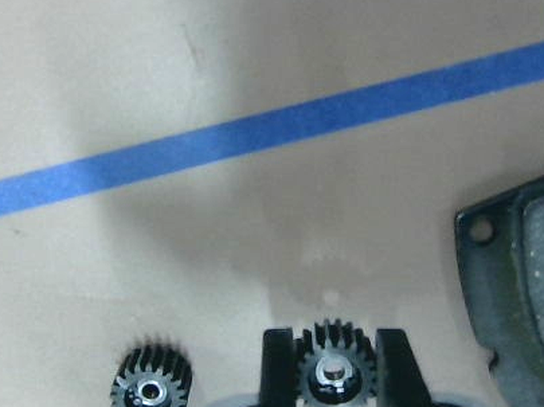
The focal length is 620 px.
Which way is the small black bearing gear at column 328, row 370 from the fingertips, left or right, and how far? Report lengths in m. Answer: 0.002 to the left
